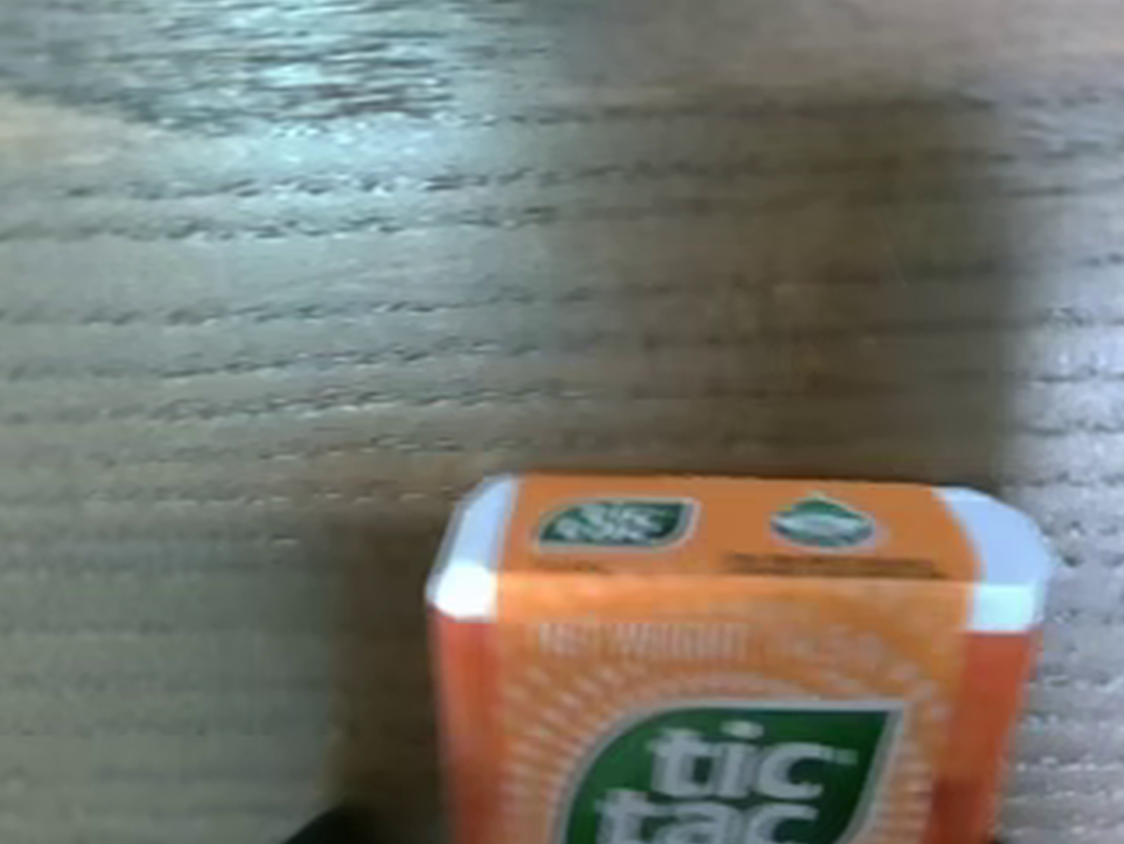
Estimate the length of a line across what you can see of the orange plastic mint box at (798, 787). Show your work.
True span: about 3.5 cm
Opposite edges: (449, 787), (999, 787)
Span in pixels = 999 - 449 = 550 px
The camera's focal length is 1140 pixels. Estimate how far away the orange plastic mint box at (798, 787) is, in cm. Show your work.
Depth = focal length * true span / span in pixels = 1140 * 3.5 / 550 = 7.3 cm
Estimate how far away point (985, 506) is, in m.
0.078
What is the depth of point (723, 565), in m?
0.068
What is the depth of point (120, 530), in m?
0.085
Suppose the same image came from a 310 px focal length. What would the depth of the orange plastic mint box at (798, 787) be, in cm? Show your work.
Depth = focal length * true span / span in pixels = 310 * 3.5 / 550 = 2.0 cm
